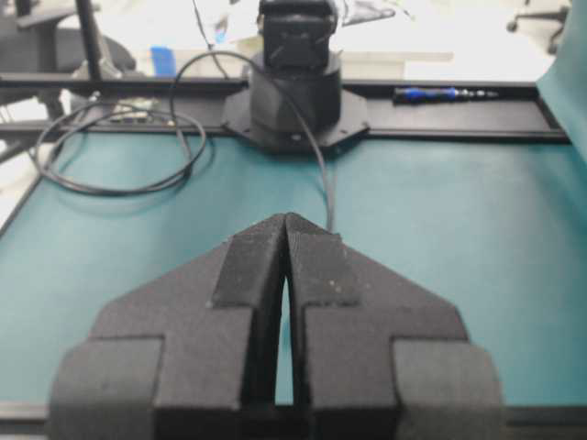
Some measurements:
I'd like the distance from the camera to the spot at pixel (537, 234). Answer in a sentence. It's roughly 25 in from the lens.
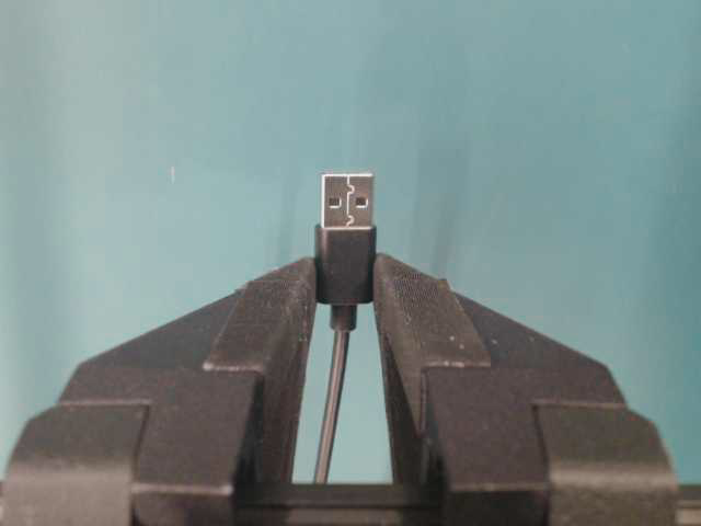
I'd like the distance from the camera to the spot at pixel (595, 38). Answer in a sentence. It's roughly 8 in from the lens.
